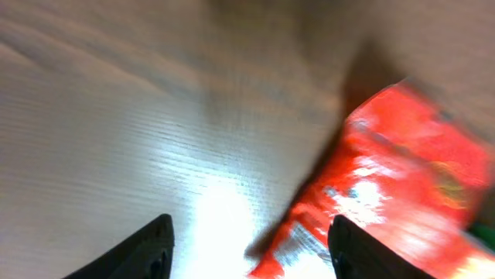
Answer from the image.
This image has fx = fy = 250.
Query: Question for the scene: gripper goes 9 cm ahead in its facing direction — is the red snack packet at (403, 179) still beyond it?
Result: no
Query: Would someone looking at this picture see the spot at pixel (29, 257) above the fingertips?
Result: no
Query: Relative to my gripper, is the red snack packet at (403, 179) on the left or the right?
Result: right
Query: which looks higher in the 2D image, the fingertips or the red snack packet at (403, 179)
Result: the red snack packet at (403, 179)
